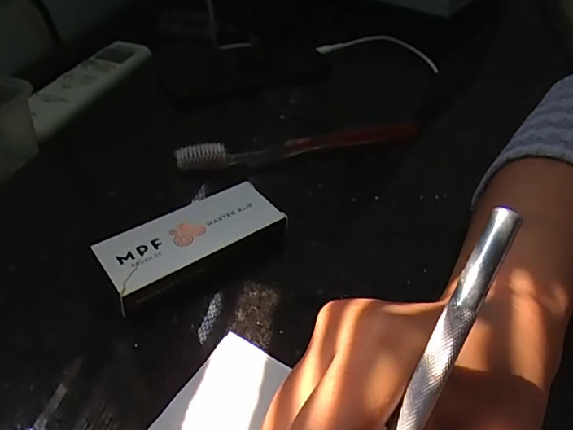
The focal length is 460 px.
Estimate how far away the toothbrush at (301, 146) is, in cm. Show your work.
Edge pixels: (175, 160), (411, 136)
Actual size across the line of sight ≈ 18.1 cm
Size in pixels = √((411 - 175)² + (160 - 136)²) = 237 px
Distance = focal length · actual size / size in pixels = 460 · 18.1 / 237 = 35.1 cm
